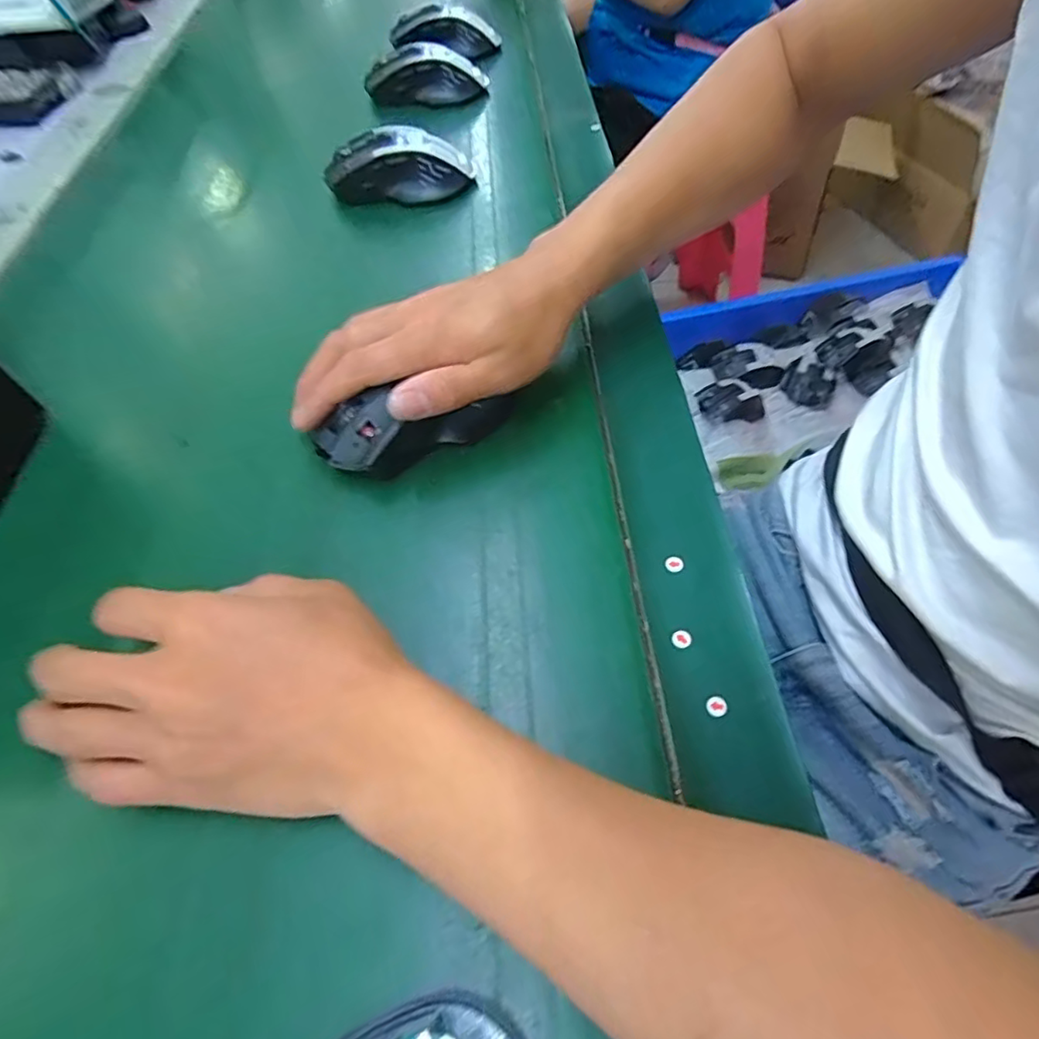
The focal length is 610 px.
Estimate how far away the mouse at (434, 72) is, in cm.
60.3
